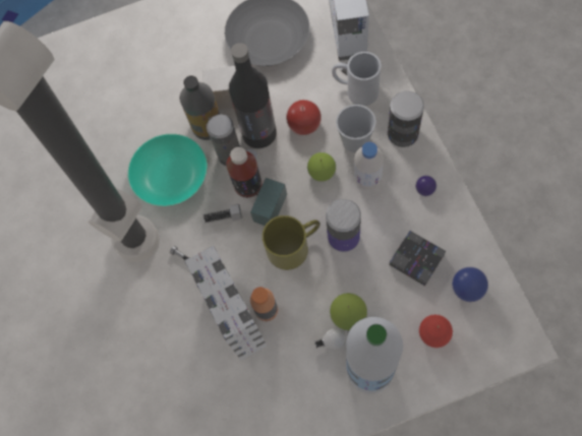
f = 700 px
Q: Quick one: depth of the surface at <104, 435>? Tell me briefly.
A: Roughly 1.29 m.
Q: Estimate how far from the lens the can at pixel <343, 225> is. Tell me briefly.
A: Depth: 1.28 m.
Q: What's the z-distance of the cup at pixel <355, 126> from the camera? Tell me briefly.
A: Close to 1.48 m.
Q: The can at pixel <343, 225> to the surface at <99, 263>, how far? Answer in a sentence.
A: That's roughly 0.51 m.
Q: How far is the bowl at pixel <167, 170> to the bolt at pixel <225, 214>? Answer in a sentence.
A: My estimate is 0.18 m.
